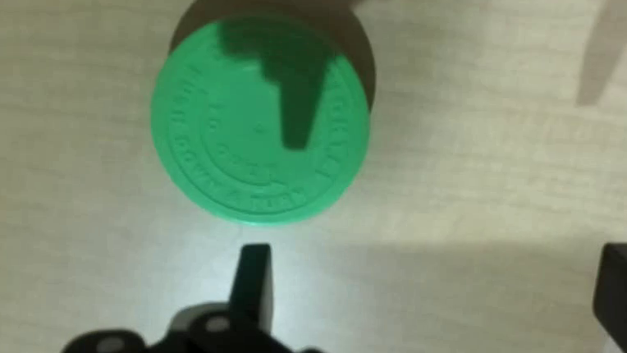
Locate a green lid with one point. (260, 121)
